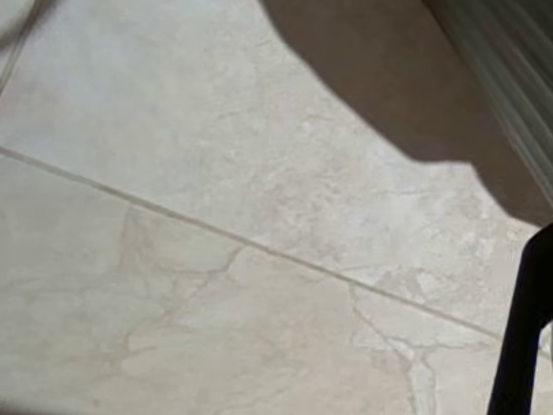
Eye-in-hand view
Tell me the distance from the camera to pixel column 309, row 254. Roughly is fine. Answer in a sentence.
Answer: The depth of pixel column 309, row 254 is 451 mm.
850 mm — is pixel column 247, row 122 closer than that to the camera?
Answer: Yes
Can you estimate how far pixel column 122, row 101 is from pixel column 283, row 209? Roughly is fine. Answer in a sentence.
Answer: The 3D distance between pixel column 283, row 209 and pixel column 122, row 101 comes to 85 mm.
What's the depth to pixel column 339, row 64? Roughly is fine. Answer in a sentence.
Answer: Relative to the camera, pixel column 339, row 64 sits at a depth of 406 mm.
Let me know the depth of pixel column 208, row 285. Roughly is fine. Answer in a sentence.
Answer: From the lens, pixel column 208, row 285 is about 453 mm away.
